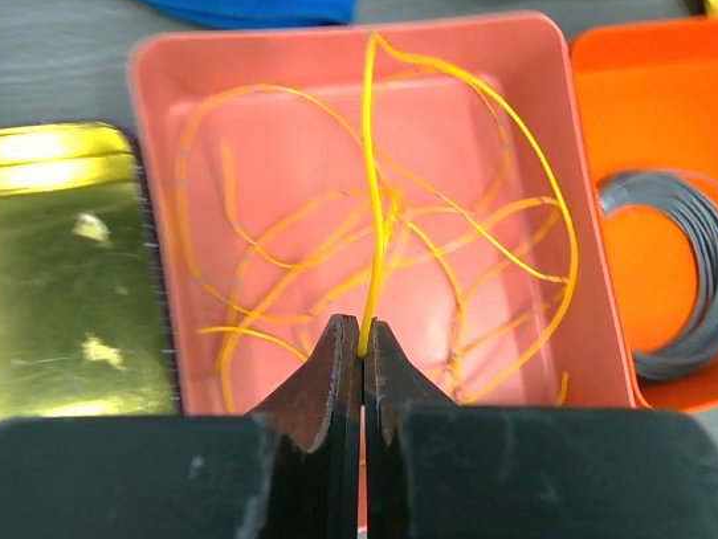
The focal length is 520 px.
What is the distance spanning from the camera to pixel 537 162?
0.261 m

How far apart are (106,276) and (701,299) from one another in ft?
1.055

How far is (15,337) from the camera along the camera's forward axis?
0.760 feet

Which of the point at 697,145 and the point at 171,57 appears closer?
the point at 171,57

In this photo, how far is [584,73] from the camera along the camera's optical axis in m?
0.292

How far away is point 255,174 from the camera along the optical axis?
0.838 feet

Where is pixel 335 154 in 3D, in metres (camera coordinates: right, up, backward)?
(-0.012, 0.058, -0.264)

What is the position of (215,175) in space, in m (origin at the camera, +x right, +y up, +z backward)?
(-0.069, 0.045, -0.251)

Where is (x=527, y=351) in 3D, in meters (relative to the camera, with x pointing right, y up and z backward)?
(0.091, -0.044, -0.278)

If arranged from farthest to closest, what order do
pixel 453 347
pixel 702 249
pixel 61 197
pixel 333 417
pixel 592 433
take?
pixel 702 249
pixel 453 347
pixel 61 197
pixel 333 417
pixel 592 433

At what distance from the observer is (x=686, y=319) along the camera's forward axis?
0.979 feet

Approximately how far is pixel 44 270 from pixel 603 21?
32.7 centimetres

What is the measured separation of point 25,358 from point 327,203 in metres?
0.154

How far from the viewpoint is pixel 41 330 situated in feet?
0.764

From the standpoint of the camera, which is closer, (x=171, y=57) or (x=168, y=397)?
(x=171, y=57)

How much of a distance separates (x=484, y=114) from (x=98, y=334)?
0.222 m

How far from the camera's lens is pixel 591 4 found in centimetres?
29.8

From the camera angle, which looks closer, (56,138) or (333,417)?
(333,417)

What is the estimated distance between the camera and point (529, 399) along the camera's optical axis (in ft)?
0.908

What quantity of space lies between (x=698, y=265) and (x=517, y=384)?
13.4cm

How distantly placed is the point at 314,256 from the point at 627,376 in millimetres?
154

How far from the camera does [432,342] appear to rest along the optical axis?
0.883ft

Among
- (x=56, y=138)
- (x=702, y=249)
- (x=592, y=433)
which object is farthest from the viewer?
(x=702, y=249)
